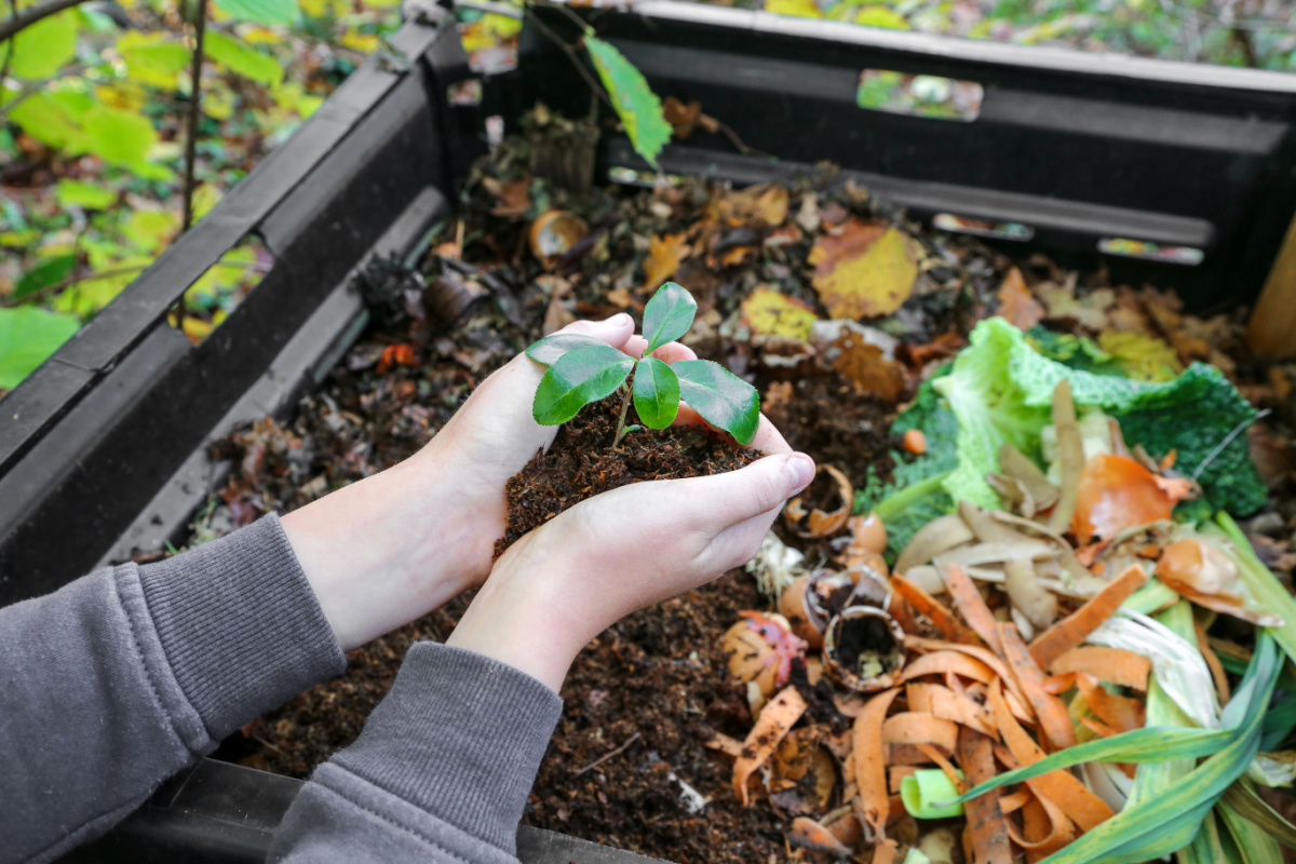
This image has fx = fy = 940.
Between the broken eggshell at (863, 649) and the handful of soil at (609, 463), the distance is 21 cm.
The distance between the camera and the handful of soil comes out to 39 cm.
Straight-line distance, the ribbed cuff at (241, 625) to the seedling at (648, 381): 19 cm.
